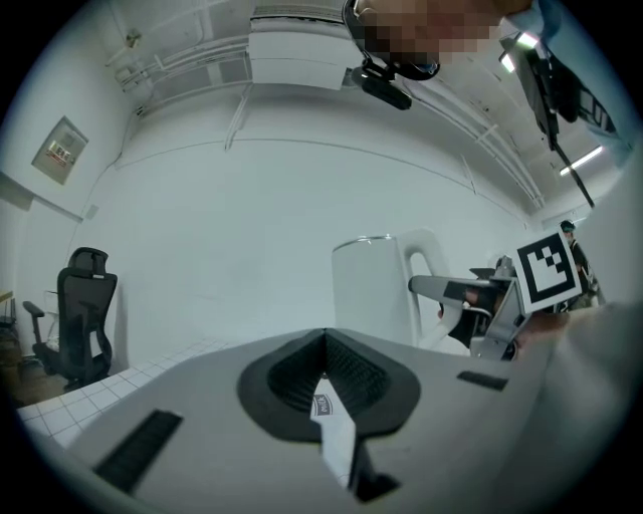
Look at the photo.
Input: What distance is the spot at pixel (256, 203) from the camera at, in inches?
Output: 30.2in
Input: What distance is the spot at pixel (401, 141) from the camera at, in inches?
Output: 36.2in
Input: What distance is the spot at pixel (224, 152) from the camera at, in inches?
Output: 29.8in
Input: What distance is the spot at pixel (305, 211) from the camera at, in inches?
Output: 31.5in
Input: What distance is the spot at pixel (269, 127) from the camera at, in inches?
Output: 31.7in
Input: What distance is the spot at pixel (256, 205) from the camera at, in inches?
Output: 30.2in
